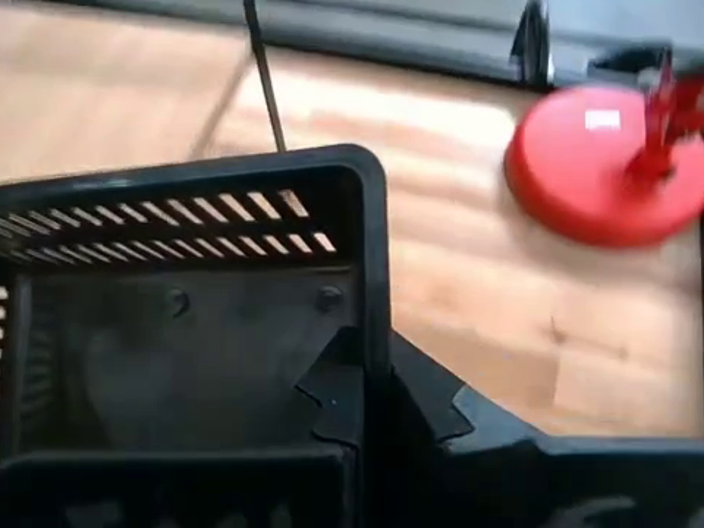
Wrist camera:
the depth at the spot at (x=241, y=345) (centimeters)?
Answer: About 16.6 centimeters
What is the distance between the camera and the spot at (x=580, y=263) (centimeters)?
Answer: About 36.8 centimeters
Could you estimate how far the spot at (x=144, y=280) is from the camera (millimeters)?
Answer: About 178 millimeters
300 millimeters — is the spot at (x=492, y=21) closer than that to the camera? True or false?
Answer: False
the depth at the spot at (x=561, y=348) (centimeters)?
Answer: About 33.6 centimeters
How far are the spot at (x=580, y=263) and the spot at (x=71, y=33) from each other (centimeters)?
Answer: About 38.3 centimeters
